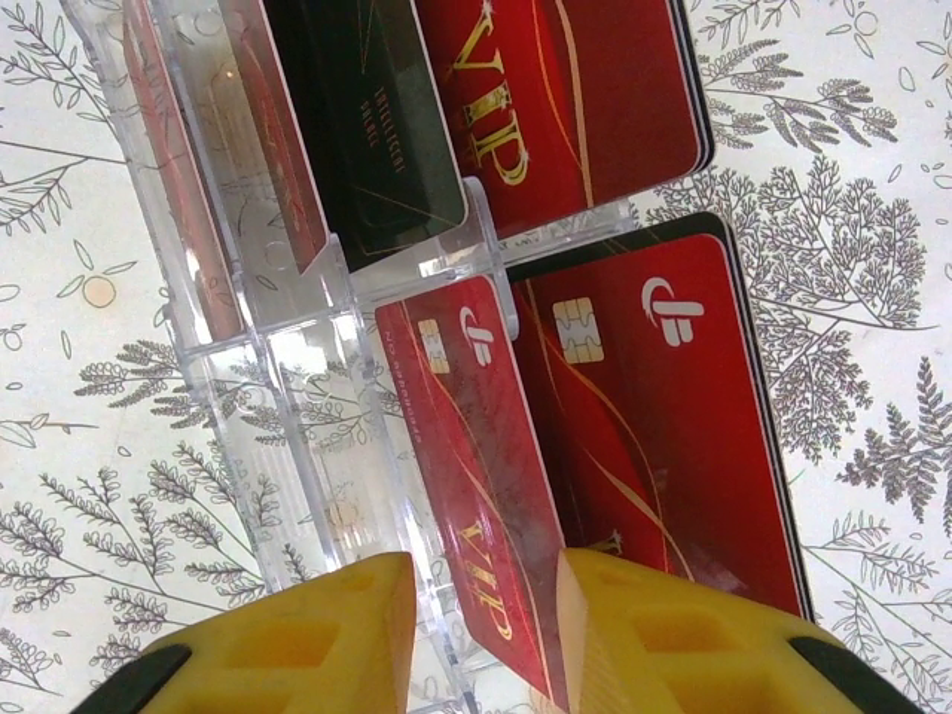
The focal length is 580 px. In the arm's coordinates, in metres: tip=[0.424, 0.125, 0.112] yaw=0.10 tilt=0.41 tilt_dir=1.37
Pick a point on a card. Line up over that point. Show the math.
Card: at (448, 348)
Where the gripper would land: (474, 540)
Offset right in the image: about -0.004 m
Offset up in the image: about 0.037 m
Image right, in the arm's axes = (cos(yaw), sin(yaw)) = (cos(0.10), sin(0.10)) = (0.995, 0.100)
Image up, in the arm's axes = (-sin(yaw), cos(yaw)) = (-0.100, 0.995)
Move = offset right * image right + offset up * image up = -0.004 * (0.995, 0.100) + 0.037 * (-0.100, 0.995) = (-0.008, 0.036) m
Target = tip + move = (0.424, 0.125) + (-0.008, 0.036) = (0.416, 0.161) m
Distance to move = sqrt((-0.008)^2 + 0.036^2) = 0.037 m
Lined up before moving (within 0.02 m)? 0.037 >= 0.02, so no
